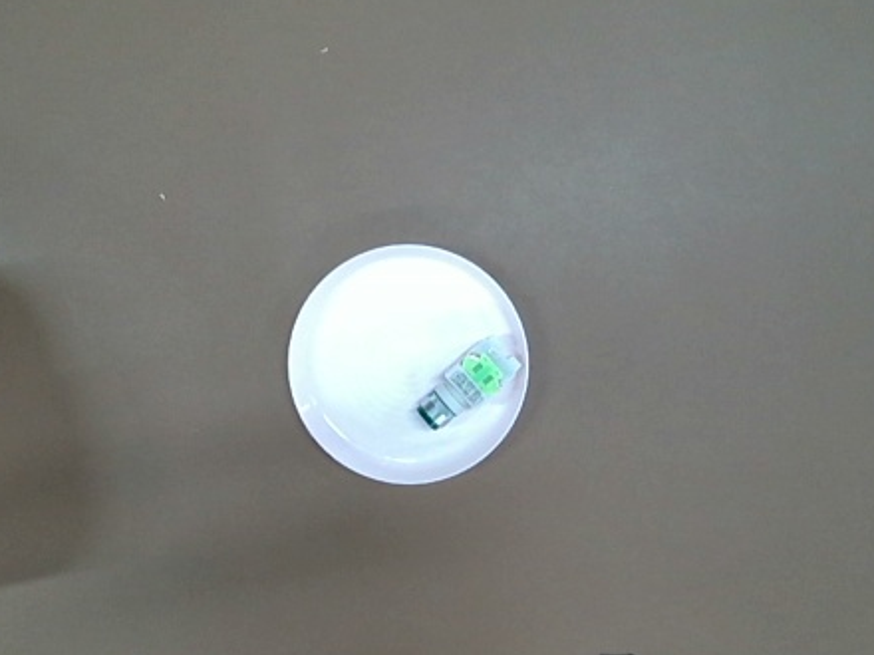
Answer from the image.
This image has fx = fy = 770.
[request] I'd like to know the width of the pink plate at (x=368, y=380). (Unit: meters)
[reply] 0.185
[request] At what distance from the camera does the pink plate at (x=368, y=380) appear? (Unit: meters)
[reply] 0.601
